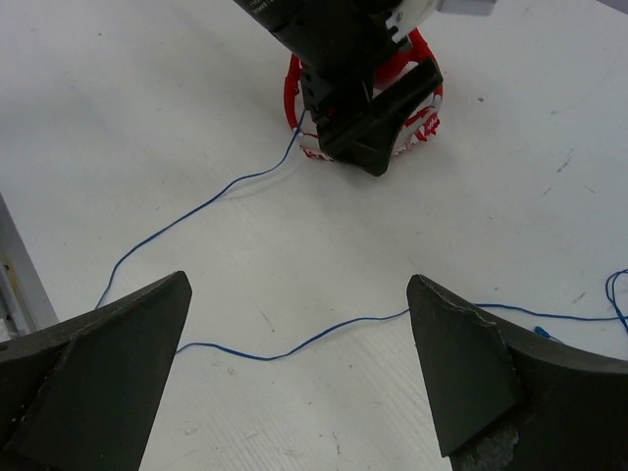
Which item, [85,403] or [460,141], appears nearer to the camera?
[85,403]

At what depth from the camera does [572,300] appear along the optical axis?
31.5 centimetres

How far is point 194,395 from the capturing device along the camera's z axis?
1.038 feet

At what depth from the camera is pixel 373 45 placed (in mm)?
267

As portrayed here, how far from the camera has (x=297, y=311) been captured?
1.111ft

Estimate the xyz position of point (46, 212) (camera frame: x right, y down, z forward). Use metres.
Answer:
(-0.295, -0.032, 0.419)

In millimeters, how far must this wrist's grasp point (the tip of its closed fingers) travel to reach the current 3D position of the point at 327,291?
197

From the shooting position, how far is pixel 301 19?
24.7cm

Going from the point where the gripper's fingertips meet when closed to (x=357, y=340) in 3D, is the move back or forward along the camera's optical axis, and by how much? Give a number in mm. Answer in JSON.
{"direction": "forward", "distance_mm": 172}

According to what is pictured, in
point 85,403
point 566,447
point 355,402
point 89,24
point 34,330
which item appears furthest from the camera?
point 89,24

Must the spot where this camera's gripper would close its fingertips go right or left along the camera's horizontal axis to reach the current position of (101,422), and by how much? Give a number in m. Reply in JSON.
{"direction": "left", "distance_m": 0.044}

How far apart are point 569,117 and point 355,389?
350mm

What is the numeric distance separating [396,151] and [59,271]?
14.16 inches

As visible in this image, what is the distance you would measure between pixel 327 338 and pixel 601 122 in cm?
35.3

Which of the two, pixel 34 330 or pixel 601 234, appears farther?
pixel 34 330

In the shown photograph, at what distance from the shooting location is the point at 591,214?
1.135 feet

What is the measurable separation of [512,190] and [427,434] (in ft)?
0.77

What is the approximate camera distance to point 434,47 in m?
0.46

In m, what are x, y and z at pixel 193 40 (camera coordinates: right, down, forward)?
(-0.164, -0.274, 0.519)

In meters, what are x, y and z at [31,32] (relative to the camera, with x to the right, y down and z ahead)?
(-0.425, -0.314, 0.572)

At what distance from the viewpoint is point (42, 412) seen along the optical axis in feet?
0.23

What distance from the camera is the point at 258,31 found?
51.2 cm

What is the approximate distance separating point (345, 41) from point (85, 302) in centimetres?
32.7

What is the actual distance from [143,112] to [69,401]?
46.6 centimetres

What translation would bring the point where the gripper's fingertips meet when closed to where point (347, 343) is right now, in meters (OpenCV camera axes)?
(0.034, 0.069, 0.172)

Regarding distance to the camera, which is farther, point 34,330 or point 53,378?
point 34,330

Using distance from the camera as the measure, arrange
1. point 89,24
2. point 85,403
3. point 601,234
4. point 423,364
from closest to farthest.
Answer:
point 85,403
point 423,364
point 601,234
point 89,24
